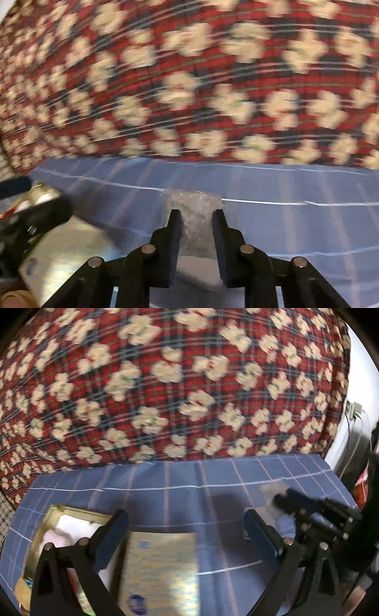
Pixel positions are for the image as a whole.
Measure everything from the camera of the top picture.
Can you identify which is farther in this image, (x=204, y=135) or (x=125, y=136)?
(x=125, y=136)

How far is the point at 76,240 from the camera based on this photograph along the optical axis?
6.42 inches

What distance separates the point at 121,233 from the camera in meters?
0.237

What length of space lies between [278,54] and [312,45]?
0.221 feet

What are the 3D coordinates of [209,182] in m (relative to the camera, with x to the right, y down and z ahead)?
(0.036, 0.051, 0.316)

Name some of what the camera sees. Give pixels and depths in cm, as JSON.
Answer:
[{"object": "blue checked cloth", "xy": [309, 230], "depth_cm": 19.0}]

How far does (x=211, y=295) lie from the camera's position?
0.478ft

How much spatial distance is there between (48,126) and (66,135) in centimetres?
9.6

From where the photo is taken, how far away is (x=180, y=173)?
0.351m

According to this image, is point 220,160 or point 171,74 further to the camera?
point 220,160

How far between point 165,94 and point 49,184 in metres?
0.407

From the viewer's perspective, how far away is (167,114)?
0.337 m

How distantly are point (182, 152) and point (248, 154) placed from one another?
14.1cm

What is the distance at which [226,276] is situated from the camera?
6.1 centimetres

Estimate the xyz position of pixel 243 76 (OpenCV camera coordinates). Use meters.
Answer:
(0.089, -0.131, 0.270)

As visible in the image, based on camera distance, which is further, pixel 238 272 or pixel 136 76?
pixel 136 76

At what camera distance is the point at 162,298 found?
14.6cm

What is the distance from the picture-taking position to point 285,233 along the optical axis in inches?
7.76
